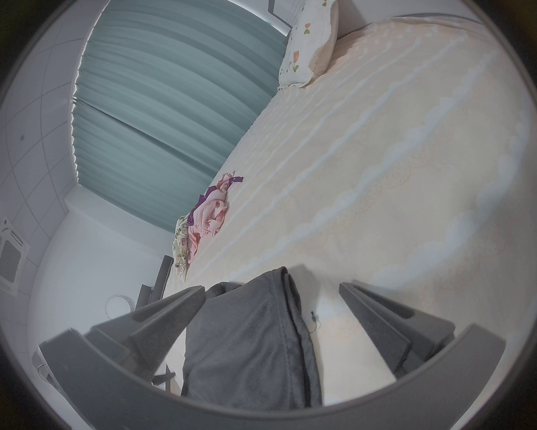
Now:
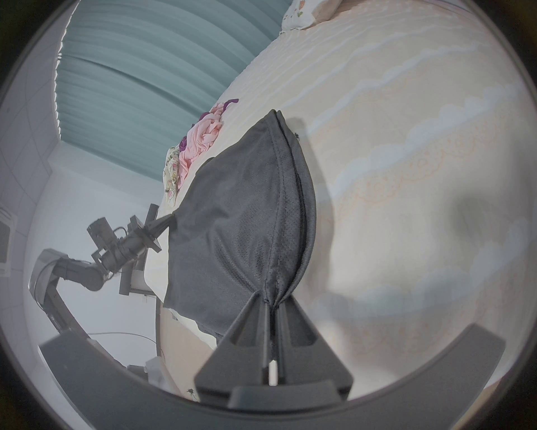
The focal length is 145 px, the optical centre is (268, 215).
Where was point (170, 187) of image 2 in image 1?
[180, 262]
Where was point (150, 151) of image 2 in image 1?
[164, 205]
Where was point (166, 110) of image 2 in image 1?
[178, 168]
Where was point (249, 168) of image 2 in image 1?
[258, 345]
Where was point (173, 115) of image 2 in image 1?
[185, 173]
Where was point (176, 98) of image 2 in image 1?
[186, 156]
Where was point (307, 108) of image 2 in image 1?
[329, 266]
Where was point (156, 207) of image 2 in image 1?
[170, 258]
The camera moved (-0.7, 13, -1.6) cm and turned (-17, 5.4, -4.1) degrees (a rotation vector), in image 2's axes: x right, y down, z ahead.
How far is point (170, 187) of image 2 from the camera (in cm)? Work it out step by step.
Same point in image 1: (180, 262)
Lens distortion: too large to triangulate
Estimated depth ~ 55.7 cm
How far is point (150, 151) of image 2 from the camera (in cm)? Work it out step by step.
Same point in image 1: (164, 205)
Lens distortion: too large to triangulate
Estimated depth ~ 169.7 cm
